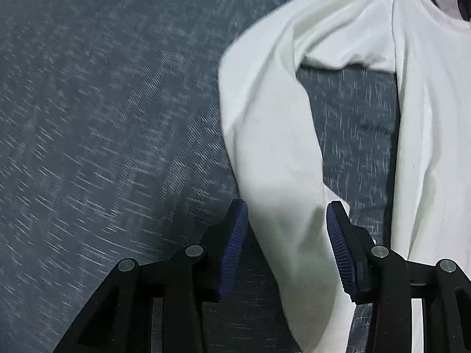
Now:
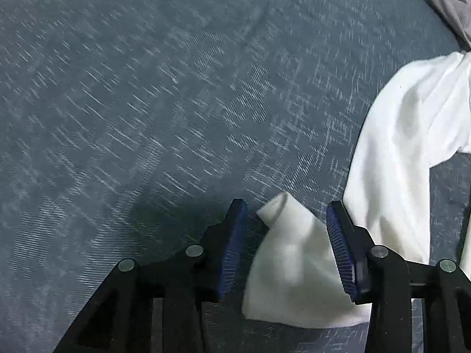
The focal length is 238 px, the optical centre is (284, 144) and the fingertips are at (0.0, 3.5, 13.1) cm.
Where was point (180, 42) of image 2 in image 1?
[59, 34]
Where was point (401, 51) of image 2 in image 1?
out of view
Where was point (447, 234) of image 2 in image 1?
[364, 166]
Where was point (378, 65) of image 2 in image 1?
[239, 1]
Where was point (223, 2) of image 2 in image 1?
out of view
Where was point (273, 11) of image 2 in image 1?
out of view
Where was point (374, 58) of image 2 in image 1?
out of view
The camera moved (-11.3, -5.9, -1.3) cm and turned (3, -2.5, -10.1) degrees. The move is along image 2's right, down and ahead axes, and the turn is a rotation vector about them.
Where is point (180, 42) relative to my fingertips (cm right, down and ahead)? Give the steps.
In image 1: (59, 34)
Lens distortion: too large to triangulate
Depth: about 16.2 cm
Right of the camera: about -8.2 cm
Down from the camera: about -8.0 cm
From the fingertips = (right, down, depth) - fingertips = (-8.2, -8.0, 16.2) - (0.0, 3.5, 13.1) = (-8.2, -11.5, 3.1) cm
Between the fingers? no
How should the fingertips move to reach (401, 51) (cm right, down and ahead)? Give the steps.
In image 1: out of view, so can't triangulate
Depth: about 26.9 cm
Right of the camera: about 15.5 cm
Down from the camera: about -12.2 cm
From the fingertips = (right, down, depth) - fingertips = (15.5, -12.2, 26.9) - (0.0, 3.5, 13.1) = (15.5, -15.7, 13.8) cm
Between the fingers? no
